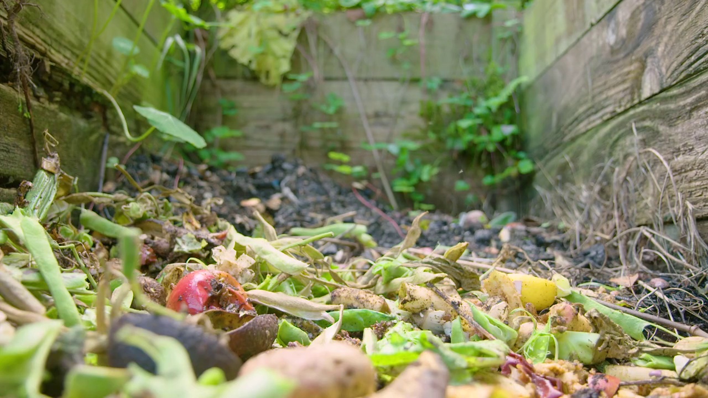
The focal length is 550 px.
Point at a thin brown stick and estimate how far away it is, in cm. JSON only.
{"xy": [364, 121], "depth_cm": 127.1}
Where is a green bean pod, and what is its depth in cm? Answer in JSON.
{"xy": [50, 269], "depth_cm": 46.7}
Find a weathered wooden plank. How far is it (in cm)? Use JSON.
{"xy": [378, 49], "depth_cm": 127.5}
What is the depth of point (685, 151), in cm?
68.0
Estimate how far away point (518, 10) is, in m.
1.25
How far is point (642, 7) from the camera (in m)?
0.76
